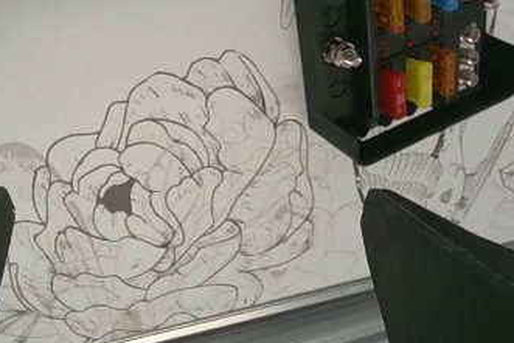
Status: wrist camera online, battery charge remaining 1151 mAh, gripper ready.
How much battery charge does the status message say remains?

The status message says 1151 mAh of battery charge remains.

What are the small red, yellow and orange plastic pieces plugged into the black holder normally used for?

Protecting electrical circuits from overcurrent

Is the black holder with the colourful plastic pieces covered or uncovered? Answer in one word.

Uncovered

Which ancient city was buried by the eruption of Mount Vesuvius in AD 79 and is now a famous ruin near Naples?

Pompeii

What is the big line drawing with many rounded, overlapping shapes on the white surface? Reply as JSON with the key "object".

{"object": "flower"}

Please say distance from gripper finger tip until the fuse box @ (412, 31). In centimeters, please. Digits only.

13.3

